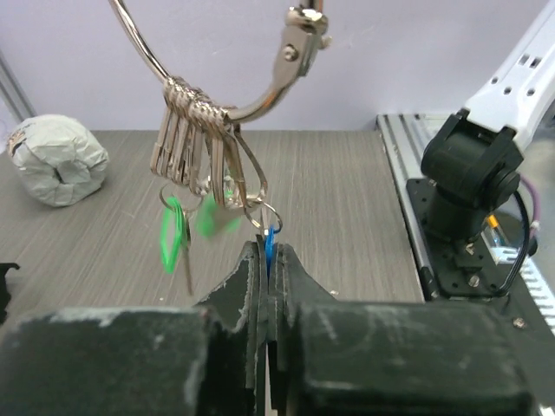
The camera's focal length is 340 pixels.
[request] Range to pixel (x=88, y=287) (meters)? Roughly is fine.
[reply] around 0.40 m
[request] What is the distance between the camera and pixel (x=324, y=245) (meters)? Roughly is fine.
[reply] around 0.43 m
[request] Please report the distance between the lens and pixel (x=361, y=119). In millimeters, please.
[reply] around 669 mm
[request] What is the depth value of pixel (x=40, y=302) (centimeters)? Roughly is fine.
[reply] around 38 cm
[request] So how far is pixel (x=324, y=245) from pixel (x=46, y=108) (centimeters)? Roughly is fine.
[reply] around 65 cm
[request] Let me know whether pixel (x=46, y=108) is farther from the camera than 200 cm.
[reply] no
